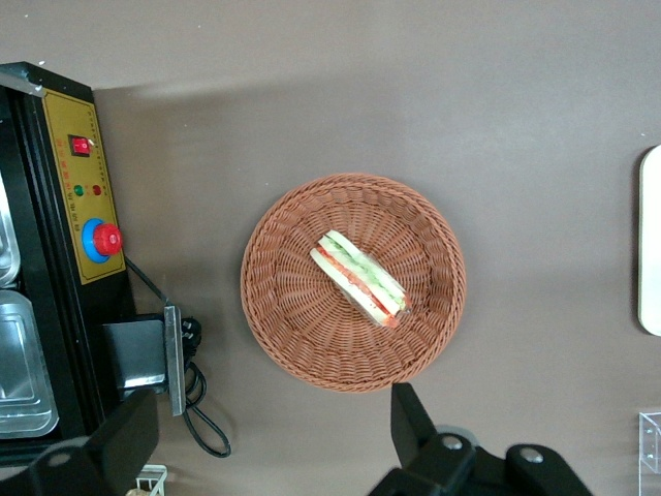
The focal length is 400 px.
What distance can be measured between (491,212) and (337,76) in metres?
0.278

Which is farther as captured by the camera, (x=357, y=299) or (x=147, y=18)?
(x=147, y=18)

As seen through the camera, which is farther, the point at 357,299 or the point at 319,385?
the point at 319,385

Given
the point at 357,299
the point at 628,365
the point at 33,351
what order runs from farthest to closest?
1. the point at 628,365
2. the point at 33,351
3. the point at 357,299

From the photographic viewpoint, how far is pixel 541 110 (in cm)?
52.5

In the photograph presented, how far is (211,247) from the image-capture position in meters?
0.579

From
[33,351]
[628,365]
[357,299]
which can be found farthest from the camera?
[628,365]

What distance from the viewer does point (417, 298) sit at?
559 millimetres

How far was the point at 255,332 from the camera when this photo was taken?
21.17 inches

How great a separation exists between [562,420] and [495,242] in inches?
11.49

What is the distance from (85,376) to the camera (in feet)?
1.598

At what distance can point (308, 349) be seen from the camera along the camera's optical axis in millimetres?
572

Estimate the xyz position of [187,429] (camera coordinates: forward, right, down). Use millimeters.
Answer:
(630, -231, 278)

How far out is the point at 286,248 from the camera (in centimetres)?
55.7

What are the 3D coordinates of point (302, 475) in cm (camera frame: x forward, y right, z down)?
(63.3, -5.0, 35.3)

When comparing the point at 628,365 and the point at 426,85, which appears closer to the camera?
the point at 426,85

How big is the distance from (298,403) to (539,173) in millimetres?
479

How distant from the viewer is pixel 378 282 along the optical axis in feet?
1.537

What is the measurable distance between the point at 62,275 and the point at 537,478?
0.522 m

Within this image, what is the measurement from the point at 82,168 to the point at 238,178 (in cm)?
19.3

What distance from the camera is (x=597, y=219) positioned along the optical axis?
0.544m

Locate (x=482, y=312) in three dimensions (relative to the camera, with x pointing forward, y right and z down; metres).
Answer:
(0.574, 0.215, 0.085)

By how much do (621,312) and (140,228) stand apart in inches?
27.49
